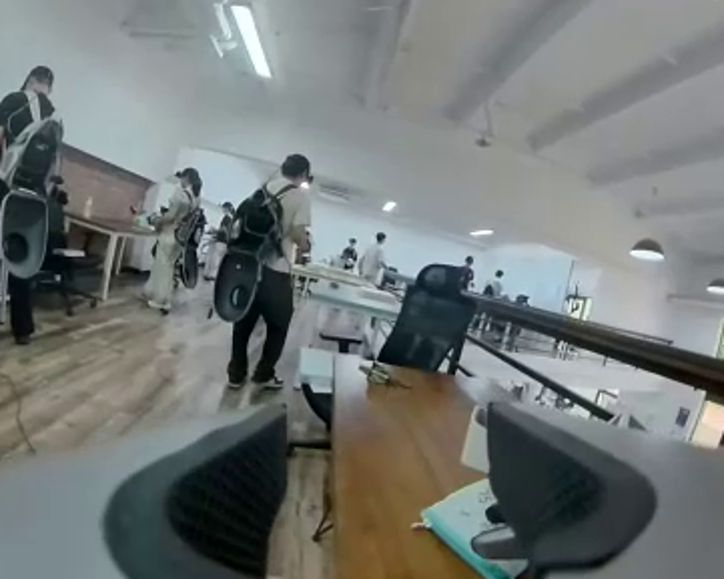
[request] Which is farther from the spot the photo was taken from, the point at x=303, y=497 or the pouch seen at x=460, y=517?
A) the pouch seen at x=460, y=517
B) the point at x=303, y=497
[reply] B
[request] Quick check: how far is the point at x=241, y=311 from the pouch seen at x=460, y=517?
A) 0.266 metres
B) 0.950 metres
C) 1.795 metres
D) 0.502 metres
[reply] C
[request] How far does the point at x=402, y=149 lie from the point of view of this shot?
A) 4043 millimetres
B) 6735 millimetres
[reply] A
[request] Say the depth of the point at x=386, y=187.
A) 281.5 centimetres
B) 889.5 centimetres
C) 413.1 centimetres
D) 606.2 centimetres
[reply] C
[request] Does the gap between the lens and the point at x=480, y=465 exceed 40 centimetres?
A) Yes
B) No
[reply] A
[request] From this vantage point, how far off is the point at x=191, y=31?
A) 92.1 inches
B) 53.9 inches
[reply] A
